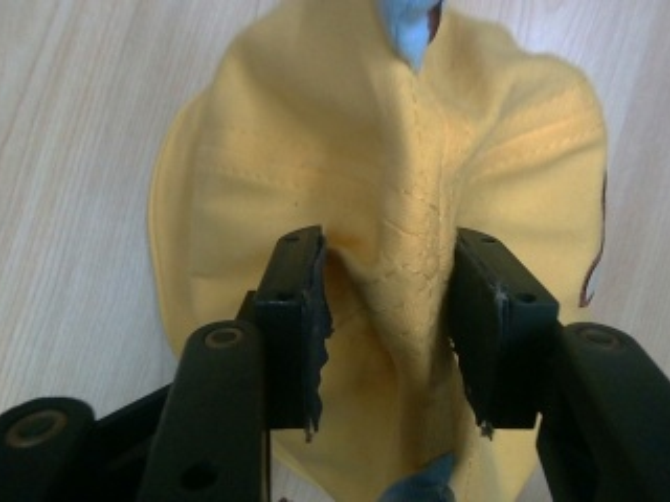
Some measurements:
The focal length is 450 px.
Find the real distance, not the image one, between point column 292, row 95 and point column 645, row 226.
Roughly 179 millimeters

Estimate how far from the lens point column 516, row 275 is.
Roughly 83 millimeters

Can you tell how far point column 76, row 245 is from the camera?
Roughly 206 millimeters

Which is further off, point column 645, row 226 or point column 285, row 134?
Point column 645, row 226

